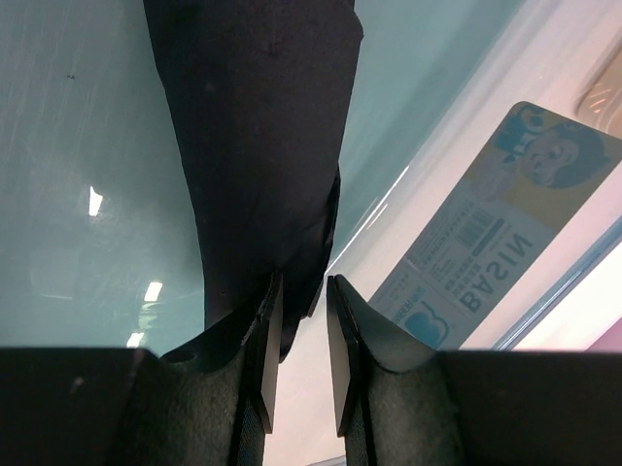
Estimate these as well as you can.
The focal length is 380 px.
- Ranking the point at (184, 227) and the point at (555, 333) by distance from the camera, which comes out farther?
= point at (555, 333)
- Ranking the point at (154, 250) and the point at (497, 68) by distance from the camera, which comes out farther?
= point at (497, 68)
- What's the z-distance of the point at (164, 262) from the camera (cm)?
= 16.1
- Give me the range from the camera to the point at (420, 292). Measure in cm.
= 18.1
